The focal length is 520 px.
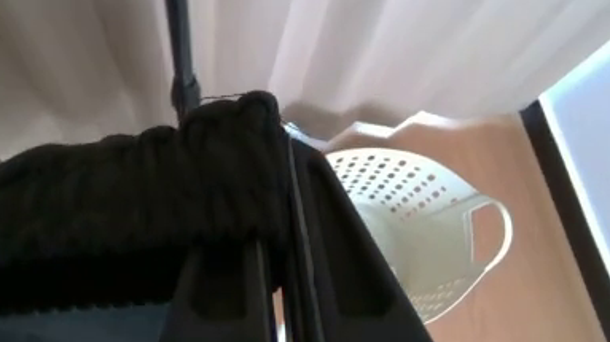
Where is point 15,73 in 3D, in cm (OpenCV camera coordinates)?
(-53.6, -18.1, 89.3)

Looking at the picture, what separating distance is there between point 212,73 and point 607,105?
946 mm

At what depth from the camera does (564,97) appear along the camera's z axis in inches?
57.90

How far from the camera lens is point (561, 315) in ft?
4.706

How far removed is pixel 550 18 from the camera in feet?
3.779

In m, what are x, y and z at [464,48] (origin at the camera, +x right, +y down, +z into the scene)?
(0.345, -0.270, 1.200)

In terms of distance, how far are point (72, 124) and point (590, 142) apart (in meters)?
1.265

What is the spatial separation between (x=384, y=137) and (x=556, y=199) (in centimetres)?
50.0

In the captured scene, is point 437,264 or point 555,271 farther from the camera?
point 555,271

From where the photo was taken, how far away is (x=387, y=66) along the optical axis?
1.185 meters

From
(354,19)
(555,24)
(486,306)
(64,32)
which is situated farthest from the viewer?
(486,306)

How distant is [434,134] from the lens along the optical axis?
1.593 meters

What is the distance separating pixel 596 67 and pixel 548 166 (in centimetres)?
31.5

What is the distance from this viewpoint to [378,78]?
1.233m

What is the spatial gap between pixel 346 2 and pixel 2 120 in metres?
0.713

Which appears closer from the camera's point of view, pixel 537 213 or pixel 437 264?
pixel 437 264

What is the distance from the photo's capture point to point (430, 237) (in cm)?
125.4

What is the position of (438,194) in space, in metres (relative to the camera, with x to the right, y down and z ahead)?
(0.292, 0.054, 1.201)

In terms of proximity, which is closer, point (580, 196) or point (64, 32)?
point (64, 32)

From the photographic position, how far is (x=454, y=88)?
138.8cm

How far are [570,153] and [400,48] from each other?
64.8cm

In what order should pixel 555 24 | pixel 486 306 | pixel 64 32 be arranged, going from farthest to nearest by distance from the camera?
pixel 486 306 → pixel 555 24 → pixel 64 32

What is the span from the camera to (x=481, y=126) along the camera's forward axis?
163.0 centimetres
